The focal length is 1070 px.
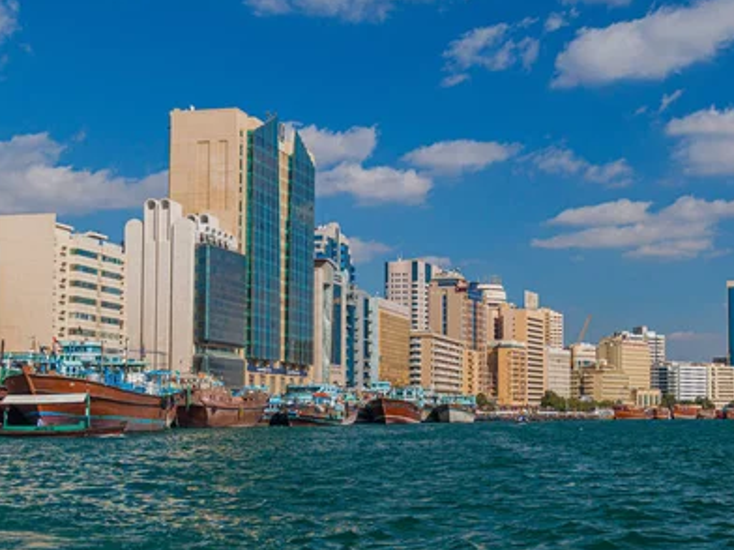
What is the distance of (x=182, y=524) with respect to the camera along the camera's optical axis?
24470mm

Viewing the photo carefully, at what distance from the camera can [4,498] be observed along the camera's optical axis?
98.3 feet

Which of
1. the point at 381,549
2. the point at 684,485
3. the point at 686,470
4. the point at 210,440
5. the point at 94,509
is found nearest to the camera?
the point at 381,549

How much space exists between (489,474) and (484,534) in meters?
20.5

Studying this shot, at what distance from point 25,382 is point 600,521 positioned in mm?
55510

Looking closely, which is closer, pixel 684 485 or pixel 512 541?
pixel 512 541

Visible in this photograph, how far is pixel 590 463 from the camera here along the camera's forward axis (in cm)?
5451

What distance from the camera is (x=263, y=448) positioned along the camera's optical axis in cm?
6609

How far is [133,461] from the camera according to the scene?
1927 inches

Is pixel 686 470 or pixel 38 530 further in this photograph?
pixel 686 470

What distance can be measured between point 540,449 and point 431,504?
42.0 meters

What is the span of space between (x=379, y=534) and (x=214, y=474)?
1882cm

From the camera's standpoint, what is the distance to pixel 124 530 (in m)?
23.4

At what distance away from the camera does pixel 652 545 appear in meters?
22.2

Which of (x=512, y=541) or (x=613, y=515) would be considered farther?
(x=613, y=515)

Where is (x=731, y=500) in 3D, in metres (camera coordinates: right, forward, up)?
(11.16, 32.56, -6.92)

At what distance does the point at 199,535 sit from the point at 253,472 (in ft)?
67.1

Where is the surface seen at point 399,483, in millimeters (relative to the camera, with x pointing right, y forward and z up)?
(1170, 38099, -7457)

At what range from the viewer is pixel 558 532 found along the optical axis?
2410 centimetres

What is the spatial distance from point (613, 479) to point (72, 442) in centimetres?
3776

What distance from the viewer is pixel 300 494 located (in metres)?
32.8

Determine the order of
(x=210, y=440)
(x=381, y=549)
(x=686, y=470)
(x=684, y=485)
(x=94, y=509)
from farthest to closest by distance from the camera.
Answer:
(x=210, y=440) → (x=686, y=470) → (x=684, y=485) → (x=94, y=509) → (x=381, y=549)

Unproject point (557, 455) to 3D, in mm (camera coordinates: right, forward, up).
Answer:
(11097, 62250, -10562)
